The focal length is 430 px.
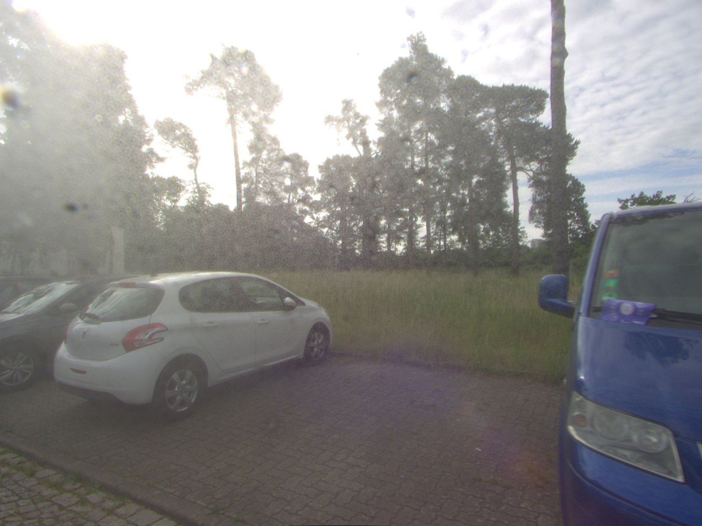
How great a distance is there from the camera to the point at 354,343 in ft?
24.4

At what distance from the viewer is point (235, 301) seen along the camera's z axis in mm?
5261

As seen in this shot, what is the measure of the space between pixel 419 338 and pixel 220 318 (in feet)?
11.7

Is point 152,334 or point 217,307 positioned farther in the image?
point 217,307

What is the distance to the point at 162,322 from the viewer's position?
170 inches

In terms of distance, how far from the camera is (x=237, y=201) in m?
31.7

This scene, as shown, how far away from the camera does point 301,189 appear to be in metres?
61.6

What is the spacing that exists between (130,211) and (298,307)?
104ft

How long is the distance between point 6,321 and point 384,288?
778cm

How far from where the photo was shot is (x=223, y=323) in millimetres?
4939

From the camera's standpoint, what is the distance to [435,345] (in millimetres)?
6855

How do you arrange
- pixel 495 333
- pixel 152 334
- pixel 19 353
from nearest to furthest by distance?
pixel 152 334 < pixel 19 353 < pixel 495 333

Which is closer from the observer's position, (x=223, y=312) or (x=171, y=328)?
(x=171, y=328)

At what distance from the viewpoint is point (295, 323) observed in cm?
612

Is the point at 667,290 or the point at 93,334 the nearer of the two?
the point at 667,290

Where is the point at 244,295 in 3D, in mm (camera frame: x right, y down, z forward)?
(-1353, 392, 5408)

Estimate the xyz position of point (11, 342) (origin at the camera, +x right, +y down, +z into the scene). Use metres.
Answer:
(-4.61, 1.03, 5.68)

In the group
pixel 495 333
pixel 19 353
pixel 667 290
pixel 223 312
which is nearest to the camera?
pixel 667 290

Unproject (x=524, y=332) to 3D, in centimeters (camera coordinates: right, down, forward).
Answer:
(303, 117, 762)

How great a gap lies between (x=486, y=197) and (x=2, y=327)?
52144 mm

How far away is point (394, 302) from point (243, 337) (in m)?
5.78

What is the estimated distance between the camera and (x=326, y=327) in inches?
269

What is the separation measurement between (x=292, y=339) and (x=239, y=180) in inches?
1093
